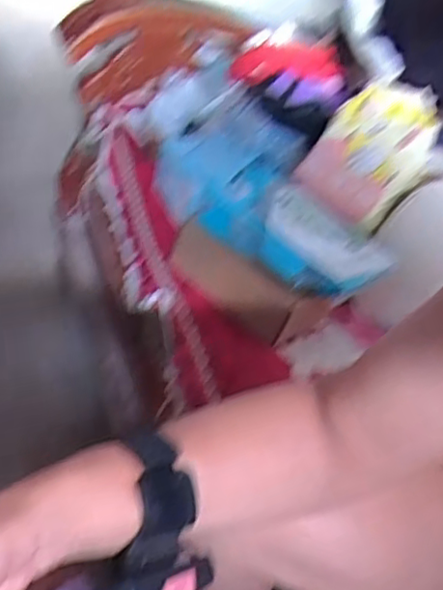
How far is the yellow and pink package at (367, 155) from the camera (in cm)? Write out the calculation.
Edges: (429, 88), (340, 216)
True size: about 19.4 cm
Apparent size = sqrt((429 - 340)^2 + (216 - 88)^2) = 156 px
Focal length: about 640 px
Depth = focal length * true size / apparent size = 640 * 19.4 / 156 = 79.6 cm
